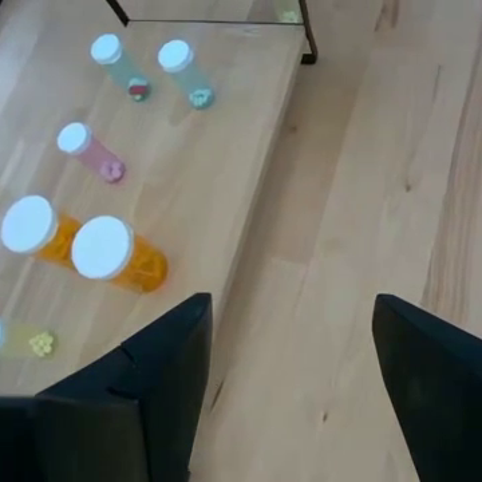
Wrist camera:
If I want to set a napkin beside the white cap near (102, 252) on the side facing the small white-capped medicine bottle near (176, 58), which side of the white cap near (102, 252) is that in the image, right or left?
right

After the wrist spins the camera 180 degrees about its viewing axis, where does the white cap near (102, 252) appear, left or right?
right

